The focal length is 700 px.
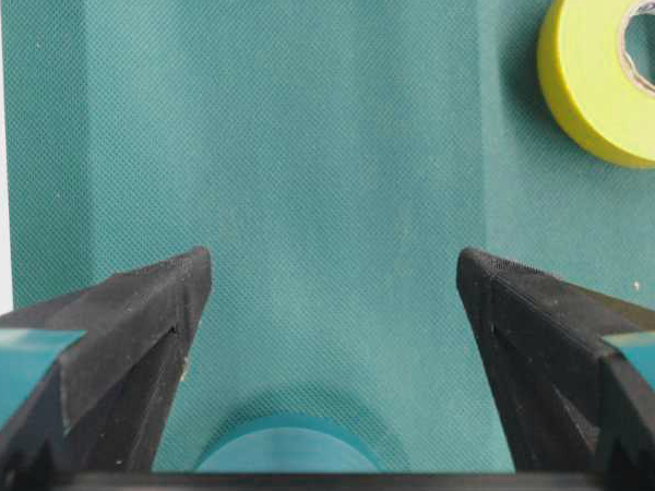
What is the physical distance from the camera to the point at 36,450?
92 mm

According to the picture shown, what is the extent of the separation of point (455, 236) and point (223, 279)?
7.8 centimetres

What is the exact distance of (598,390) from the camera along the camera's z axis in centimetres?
9.1

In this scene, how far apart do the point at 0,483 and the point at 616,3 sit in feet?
0.699

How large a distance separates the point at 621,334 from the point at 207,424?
15.5 centimetres

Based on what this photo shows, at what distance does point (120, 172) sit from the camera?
0.738ft

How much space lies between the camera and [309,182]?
22.8 cm

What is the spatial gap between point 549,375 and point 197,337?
14.0cm

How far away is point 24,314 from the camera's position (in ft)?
0.371

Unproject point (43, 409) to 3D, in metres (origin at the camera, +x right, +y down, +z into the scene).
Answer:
(-0.038, 0.022, 0.092)

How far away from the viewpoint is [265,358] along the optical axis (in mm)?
227

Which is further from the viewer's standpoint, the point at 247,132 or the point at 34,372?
the point at 247,132

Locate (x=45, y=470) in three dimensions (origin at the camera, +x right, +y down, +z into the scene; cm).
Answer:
(-3.9, 3.1, 9.4)

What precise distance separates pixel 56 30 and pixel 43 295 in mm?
87

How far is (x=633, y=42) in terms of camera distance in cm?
23.4

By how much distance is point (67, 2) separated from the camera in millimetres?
225

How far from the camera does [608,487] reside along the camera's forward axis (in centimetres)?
8.7

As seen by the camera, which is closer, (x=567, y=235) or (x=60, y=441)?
(x=60, y=441)

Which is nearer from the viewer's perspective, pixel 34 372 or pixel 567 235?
pixel 34 372

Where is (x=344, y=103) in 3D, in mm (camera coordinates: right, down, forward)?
(6, -47, 229)

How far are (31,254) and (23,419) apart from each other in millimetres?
145
